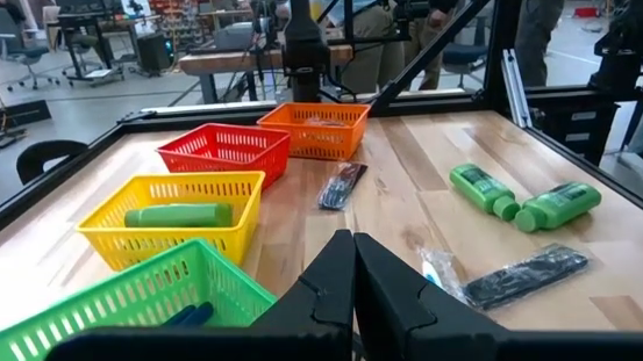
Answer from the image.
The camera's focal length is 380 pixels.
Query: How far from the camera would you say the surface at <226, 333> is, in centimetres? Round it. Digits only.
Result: 3
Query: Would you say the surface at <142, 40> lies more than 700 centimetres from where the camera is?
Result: No.
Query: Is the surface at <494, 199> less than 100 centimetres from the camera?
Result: Yes.
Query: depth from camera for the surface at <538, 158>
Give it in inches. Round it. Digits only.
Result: 24
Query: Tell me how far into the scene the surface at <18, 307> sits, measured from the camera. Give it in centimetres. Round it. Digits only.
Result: 38
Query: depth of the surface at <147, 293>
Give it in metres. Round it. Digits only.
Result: 0.32
